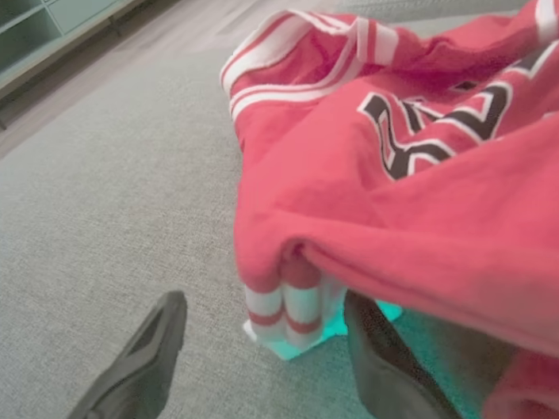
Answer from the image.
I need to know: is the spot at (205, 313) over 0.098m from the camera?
Yes.
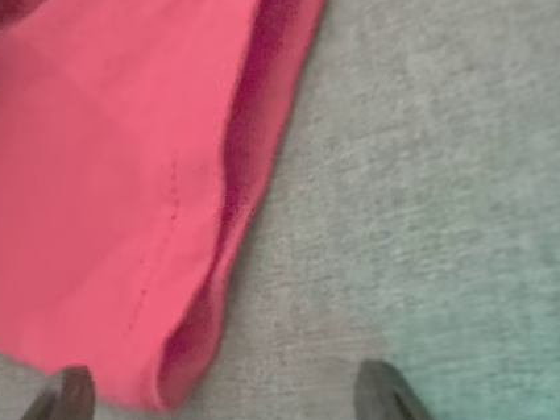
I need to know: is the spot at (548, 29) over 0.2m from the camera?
No.
